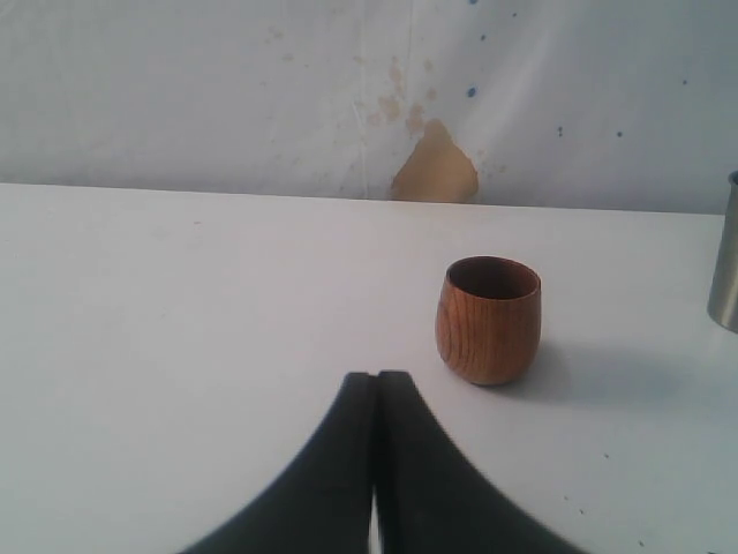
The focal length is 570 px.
[request] Distance from the surface at (x=609, y=342) to the surface at (x=360, y=251) in m? Leave out the unit.
[reply] 0.264
[request] What's the straight distance from the surface at (x=123, y=20) over to the surface at (x=106, y=294) in m? Leave out the unit.
[reply] 0.369
[request] Tell me how far into the scene the surface at (x=123, y=20) sits, measured from the camera. I need it in m. Leave out the unit.
[reply] 0.697
[request] Between the surface at (x=185, y=279) and the surface at (x=261, y=341), what's the distance in m? Leave out the unit.
[reply] 0.134
[request] From the camera's point of view, which is nearer: the surface at (x=360, y=251) or the surface at (x=609, y=342)?
[reply] surface at (x=609, y=342)
[request] closer to camera: the surface at (x=106, y=294) or the surface at (x=460, y=367)?
[reply] surface at (x=460, y=367)
[request] Camera-to-surface at (x=185, y=279) range in m? Leave out the unit.
[reply] 0.550
